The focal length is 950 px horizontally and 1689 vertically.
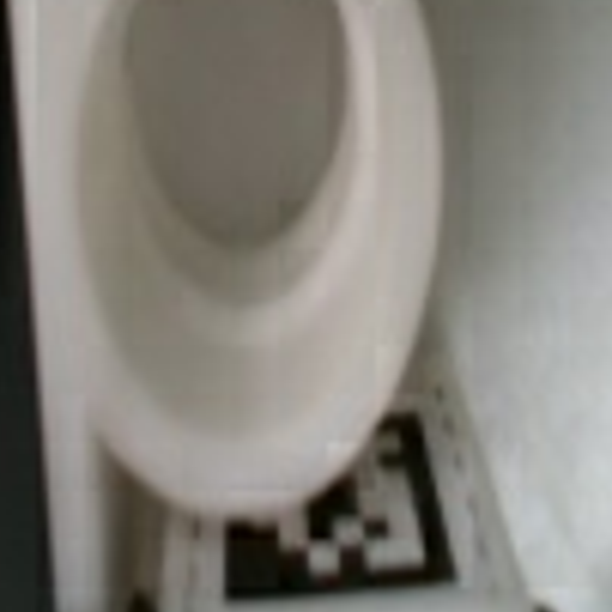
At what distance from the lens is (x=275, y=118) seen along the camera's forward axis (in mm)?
90

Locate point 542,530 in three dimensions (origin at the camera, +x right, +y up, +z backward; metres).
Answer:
(0.025, -0.013, -0.102)

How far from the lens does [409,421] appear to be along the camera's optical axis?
0.093m

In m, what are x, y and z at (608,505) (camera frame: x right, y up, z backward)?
(0.032, -0.012, -0.102)

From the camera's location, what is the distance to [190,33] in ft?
0.290

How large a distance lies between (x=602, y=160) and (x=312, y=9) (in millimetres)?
30

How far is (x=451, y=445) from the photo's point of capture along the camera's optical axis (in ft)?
0.299

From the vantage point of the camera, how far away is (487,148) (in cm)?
9.4

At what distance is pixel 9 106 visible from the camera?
0.342ft

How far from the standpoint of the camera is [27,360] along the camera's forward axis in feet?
0.360

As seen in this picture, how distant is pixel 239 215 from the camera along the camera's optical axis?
9.2cm

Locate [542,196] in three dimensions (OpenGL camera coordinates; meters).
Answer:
(0.023, 0.006, -0.095)

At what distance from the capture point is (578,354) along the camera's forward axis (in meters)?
0.099

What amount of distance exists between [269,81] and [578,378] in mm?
37
